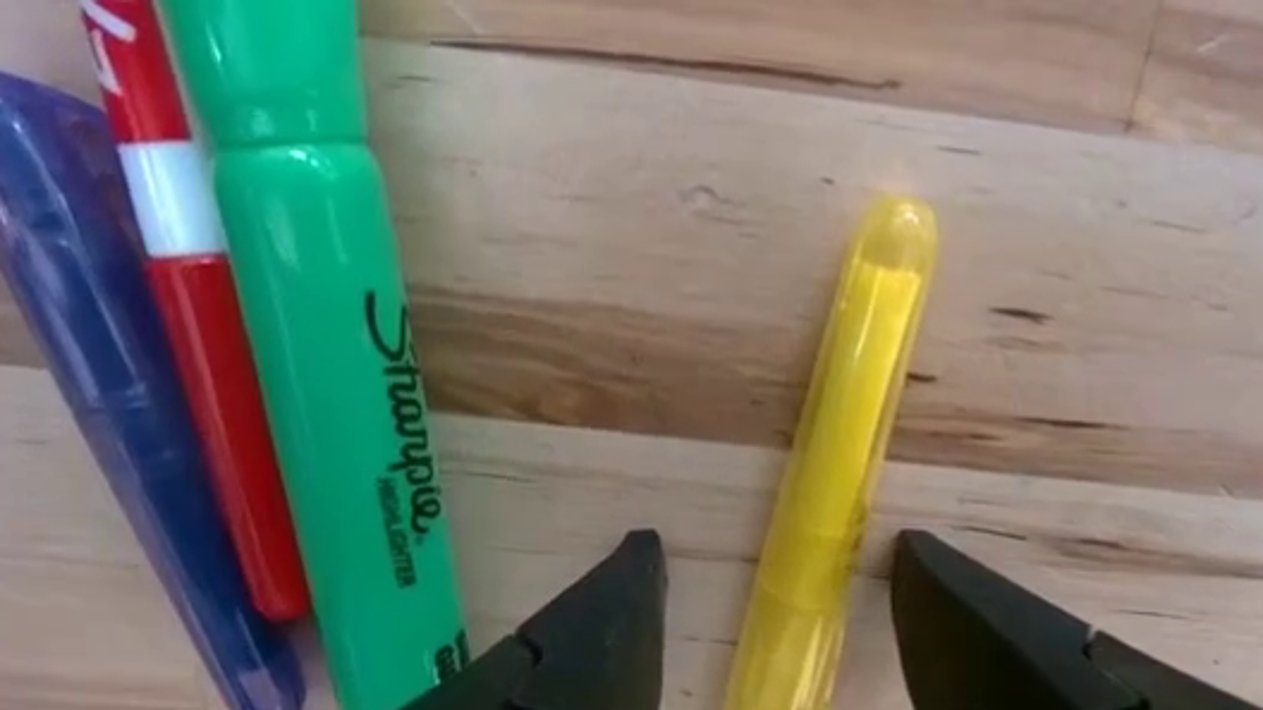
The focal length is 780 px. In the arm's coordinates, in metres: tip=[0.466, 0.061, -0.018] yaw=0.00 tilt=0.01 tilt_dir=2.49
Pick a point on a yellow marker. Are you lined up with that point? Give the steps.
Yellow marker: at (831, 517)
Going straight down, the gripper lands at: (784, 564)
Error right in the image: about 0.005 m
Error up in the image: about 0.013 m
Image right, in the arm's axes = (cos(yaw), sin(yaw)) = (cos(0.00), sin(0.00)) = (1.000, 0.000)
Image up, in the arm's axes = (-sin(yaw), cos(yaw)) = (0.000, 1.000)
Move = error right * image right + error up * image up = 0.005 * (1.000, 0.000) + 0.013 * (0.000, 1.000) = (0.005, 0.013) m
Target = tip + move = (0.466, 0.061) + (0.005, 0.013) = (0.471, 0.074) m
Length of the move = sqrt(0.005^2 + 0.013^2) = 0.014 m
Lined up (within 0.02 m)? 0.014 < 0.02, so yes
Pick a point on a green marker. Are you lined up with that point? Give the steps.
Green marker: at (328, 335)
Going straight down, the gripper lands at: (784, 564)
Error right in the image: about -0.049 m
Error up in the image: about 0.037 m
Image right, in the arm's axes = (cos(yaw), sin(yaw)) = (cos(0.00), sin(0.00)) = (1.000, 0.000)
Image up, in the arm's axes = (-sin(yaw), cos(yaw)) = (0.000, 1.000)
Move = error right * image right + error up * image up = -0.049 * (1.000, 0.000) + 0.037 * (0.000, 1.000) = (-0.049, 0.037) m
Target = tip + move = (0.466, 0.061) + (-0.049, 0.037) = (0.417, 0.098) m
Length of the move = sqrt((-0.049)^2 + 0.037^2) = 0.061 m
Lined up (within 0.02 m)? 0.061 >= 0.02, so no
